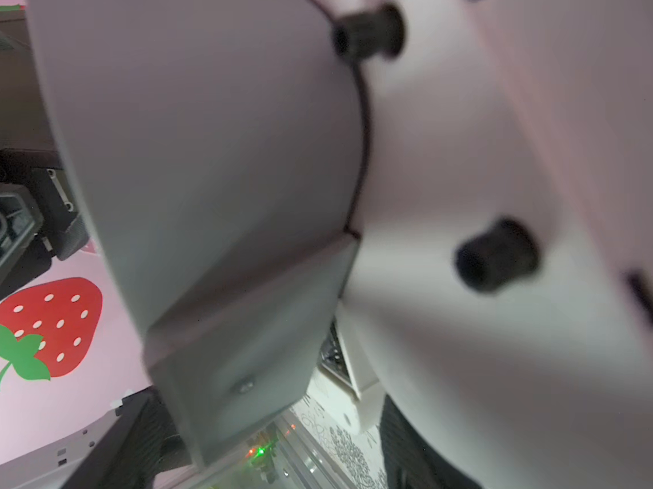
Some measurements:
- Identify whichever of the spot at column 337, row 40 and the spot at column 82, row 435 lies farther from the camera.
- The spot at column 82, row 435
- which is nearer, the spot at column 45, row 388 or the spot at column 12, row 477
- The spot at column 12, row 477
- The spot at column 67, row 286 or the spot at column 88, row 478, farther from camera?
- The spot at column 67, row 286
